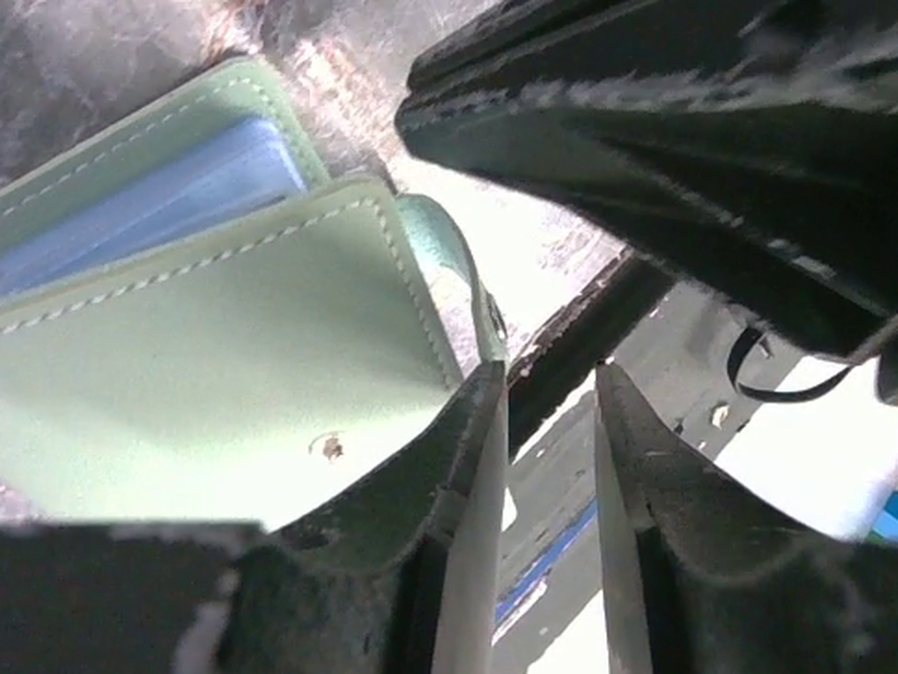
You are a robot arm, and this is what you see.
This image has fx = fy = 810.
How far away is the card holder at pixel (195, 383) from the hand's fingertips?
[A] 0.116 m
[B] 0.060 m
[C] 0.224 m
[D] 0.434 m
[B]
